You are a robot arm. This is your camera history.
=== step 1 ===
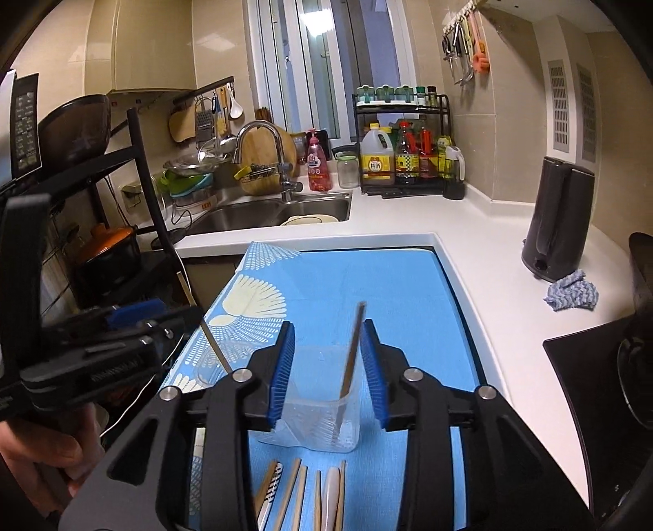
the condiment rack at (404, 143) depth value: 86 cm.
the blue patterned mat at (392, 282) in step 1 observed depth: 52 cm.
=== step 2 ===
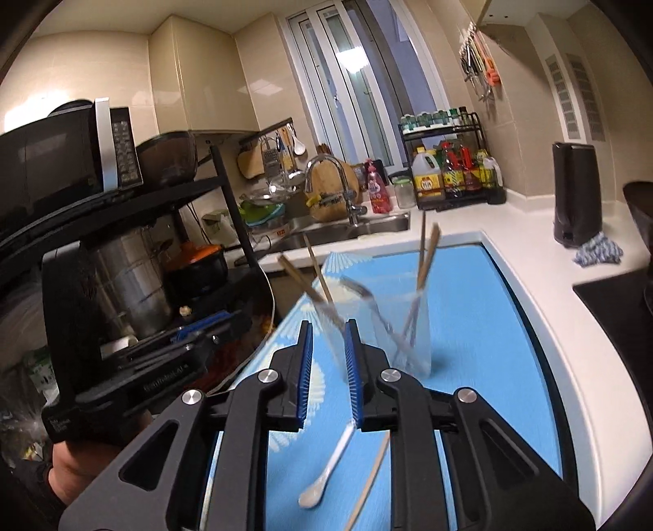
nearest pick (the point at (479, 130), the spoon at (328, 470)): The spoon at (328, 470).
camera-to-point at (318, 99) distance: 126 cm.
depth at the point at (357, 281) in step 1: 54 cm.
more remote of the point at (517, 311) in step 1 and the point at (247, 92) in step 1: The point at (247, 92) in step 1.
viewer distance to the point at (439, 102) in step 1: 80 cm.
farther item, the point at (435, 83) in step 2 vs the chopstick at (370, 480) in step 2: The point at (435, 83) in step 2.
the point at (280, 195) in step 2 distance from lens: 124 cm.
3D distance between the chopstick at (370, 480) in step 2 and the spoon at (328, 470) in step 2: 5 cm.
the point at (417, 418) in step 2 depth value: 6 cm.
